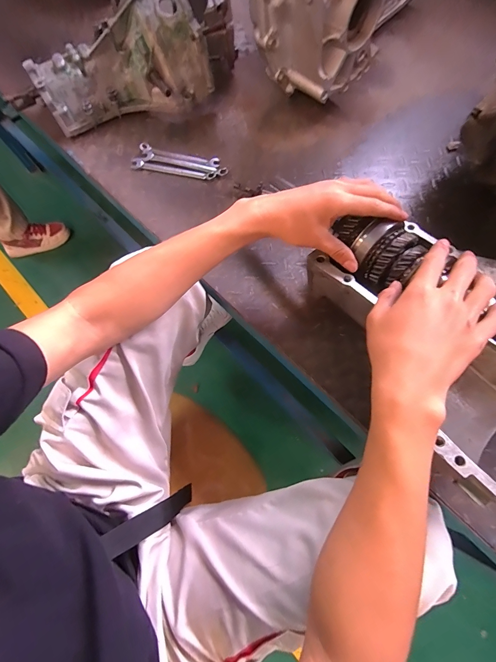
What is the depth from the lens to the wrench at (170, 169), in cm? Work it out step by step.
Opposite edges: (131, 163), (217, 176)
Real size across the line of sight ≈ 15.8 cm
Apparent size = √((217 - 131)² + (176 - 163)²) = 87 px
Focal length ≈ 300 px
Depth = focal length · real size / apparent size = 300 · 15.8 / 87 = 54.5 cm
